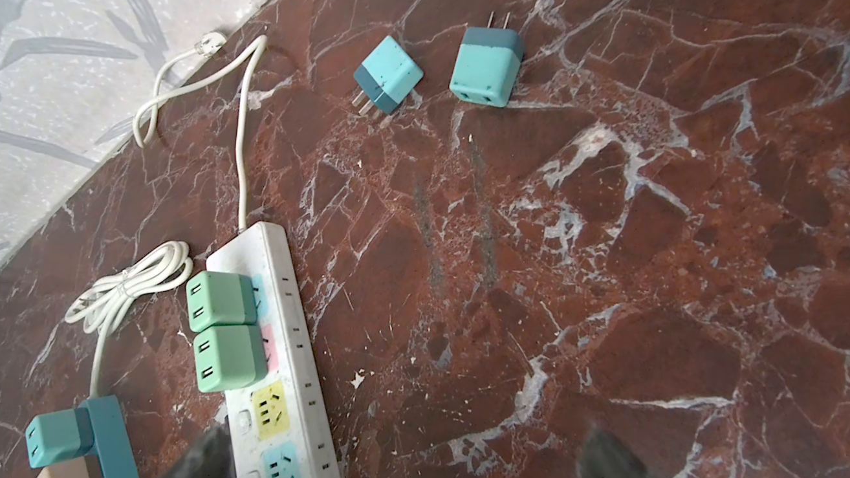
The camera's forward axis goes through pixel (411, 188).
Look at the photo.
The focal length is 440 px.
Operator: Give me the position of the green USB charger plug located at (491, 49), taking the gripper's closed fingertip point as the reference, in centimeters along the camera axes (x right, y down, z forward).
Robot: (6.6, -14.9, 21.4)
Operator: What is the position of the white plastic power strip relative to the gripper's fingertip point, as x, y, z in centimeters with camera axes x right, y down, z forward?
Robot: (-8.5, 12.5, 23.2)
